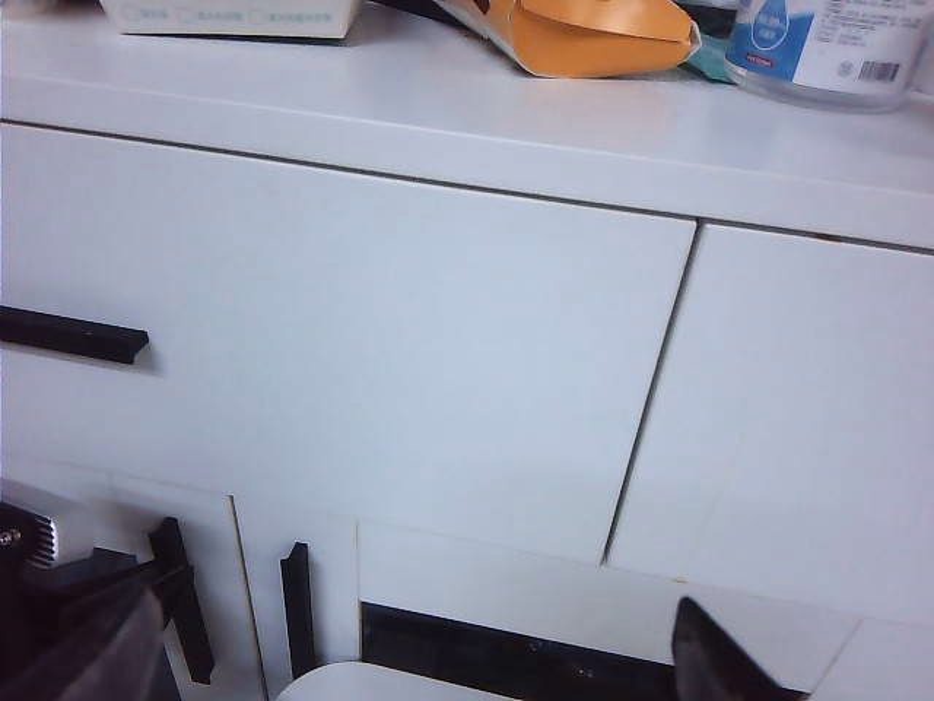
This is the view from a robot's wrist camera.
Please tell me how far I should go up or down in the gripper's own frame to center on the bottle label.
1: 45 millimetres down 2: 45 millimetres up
2
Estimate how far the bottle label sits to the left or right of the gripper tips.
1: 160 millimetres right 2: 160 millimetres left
1
